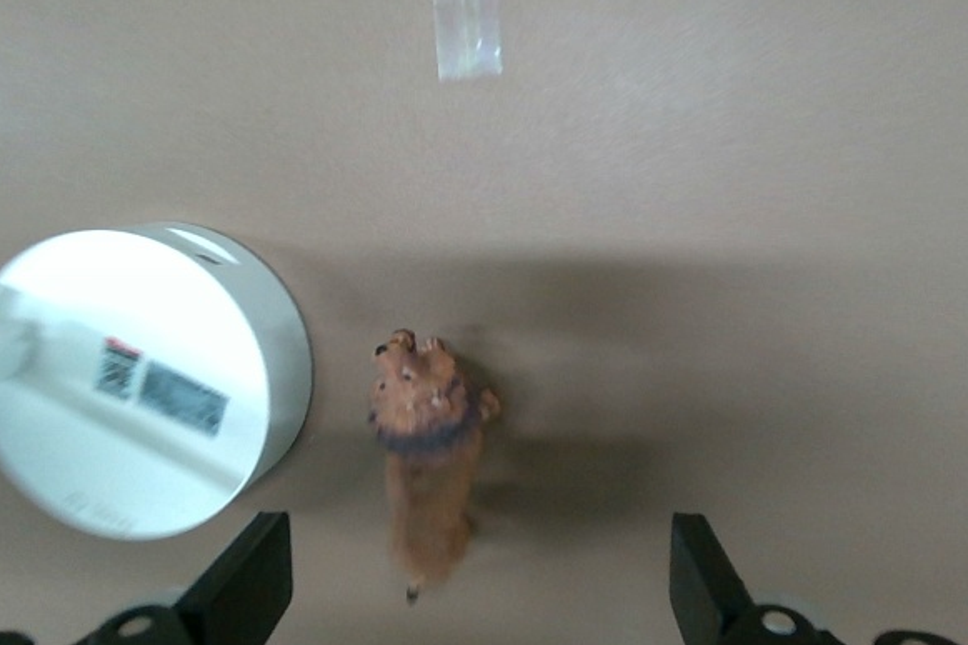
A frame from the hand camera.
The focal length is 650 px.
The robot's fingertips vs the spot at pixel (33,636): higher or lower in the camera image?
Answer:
higher
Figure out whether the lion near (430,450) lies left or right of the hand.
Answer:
left
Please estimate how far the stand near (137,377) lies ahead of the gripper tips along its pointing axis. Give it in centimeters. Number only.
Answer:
8.3
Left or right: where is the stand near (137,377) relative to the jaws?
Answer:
left
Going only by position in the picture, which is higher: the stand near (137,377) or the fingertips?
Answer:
the stand near (137,377)
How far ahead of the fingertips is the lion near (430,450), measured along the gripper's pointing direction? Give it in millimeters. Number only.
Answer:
30
